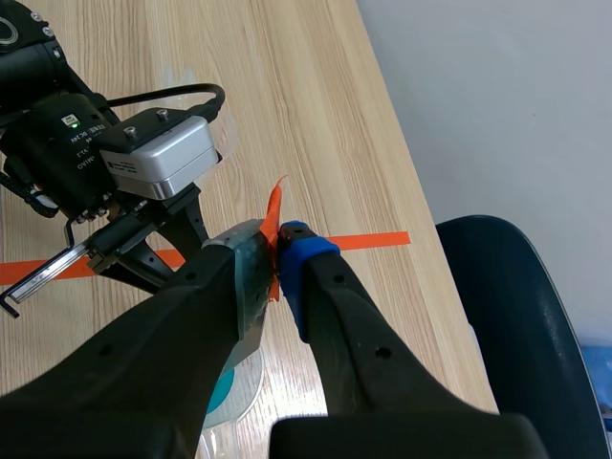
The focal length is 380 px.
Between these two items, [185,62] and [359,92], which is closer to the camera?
[185,62]

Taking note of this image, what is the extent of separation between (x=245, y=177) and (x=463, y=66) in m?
0.685

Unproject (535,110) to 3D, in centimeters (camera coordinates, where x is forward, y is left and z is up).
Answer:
(89.1, -53.7, 28.2)

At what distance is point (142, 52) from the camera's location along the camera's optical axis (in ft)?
1.541

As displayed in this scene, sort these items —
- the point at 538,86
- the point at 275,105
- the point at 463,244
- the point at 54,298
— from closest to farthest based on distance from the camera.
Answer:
the point at 54,298 < the point at 275,105 < the point at 463,244 < the point at 538,86

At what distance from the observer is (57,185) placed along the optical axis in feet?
0.688

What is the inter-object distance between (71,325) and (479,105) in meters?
0.970

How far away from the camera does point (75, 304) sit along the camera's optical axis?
33.7cm

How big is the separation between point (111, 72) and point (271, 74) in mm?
217

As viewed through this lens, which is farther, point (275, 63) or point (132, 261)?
point (275, 63)

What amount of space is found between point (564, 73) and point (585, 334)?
1221mm

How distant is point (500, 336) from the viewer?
56.2cm

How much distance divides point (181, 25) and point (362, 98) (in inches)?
11.77

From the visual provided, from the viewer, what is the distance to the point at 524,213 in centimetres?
115.1

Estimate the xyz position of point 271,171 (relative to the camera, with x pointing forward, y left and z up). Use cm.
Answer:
(49.3, 5.3, 7.3)

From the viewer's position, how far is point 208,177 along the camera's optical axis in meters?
0.449

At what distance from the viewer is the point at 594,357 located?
161.6cm

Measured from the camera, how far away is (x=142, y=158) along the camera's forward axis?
0.188 meters

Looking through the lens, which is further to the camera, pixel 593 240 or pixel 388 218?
pixel 593 240

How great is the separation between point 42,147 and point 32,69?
0.043m

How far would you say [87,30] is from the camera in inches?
17.56

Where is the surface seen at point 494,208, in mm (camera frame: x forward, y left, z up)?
(1186, -583, 59)

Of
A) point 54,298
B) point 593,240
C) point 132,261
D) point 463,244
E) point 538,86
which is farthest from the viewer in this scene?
point 593,240
